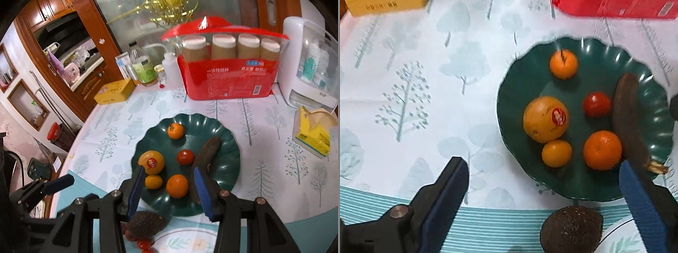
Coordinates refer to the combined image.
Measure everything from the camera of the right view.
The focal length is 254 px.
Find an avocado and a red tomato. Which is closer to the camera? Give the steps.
Avocado: pixel (570, 233), depth ≈ 20.8 cm
Red tomato: pixel (597, 104), depth ≈ 31.2 cm
Compare the depths: 20.8 < 31.2
Closer: avocado
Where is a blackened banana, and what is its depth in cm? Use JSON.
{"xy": [629, 122], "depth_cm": 29.9}
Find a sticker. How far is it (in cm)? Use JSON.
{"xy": [558, 117], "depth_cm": 27.4}
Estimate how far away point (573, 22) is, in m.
0.436
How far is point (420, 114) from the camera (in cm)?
31.2
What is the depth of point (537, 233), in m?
0.252
